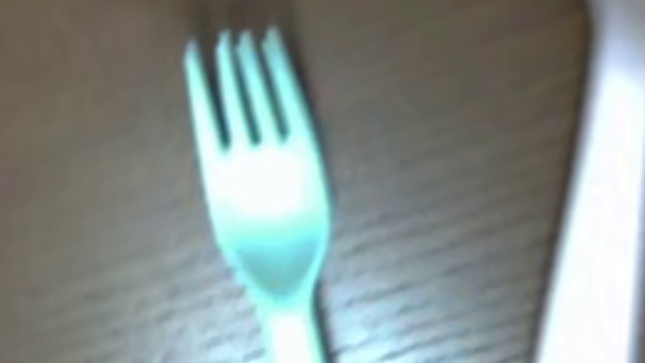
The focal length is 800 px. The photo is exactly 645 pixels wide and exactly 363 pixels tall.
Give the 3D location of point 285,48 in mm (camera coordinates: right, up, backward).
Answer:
(-8, 27, -168)

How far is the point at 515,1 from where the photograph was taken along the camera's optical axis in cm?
16.3

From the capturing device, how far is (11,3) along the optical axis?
0.169 meters

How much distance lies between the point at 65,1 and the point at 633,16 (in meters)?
0.113

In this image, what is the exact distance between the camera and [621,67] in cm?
16.1

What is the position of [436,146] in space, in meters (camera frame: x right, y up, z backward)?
(0.024, 0.007, -0.172)

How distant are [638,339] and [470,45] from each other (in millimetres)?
77

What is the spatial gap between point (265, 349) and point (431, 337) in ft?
0.128

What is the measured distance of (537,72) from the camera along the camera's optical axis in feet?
0.547

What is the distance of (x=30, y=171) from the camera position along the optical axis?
0.179 meters

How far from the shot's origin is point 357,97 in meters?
0.170

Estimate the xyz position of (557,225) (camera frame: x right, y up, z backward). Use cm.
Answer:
(5.1, -1.0, -17.5)

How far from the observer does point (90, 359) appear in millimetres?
190

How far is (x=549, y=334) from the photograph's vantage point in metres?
0.179

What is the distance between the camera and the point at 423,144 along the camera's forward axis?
172 millimetres

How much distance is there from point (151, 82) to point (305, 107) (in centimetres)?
3.3

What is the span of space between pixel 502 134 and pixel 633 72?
0.028m

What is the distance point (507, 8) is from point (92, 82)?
87 millimetres
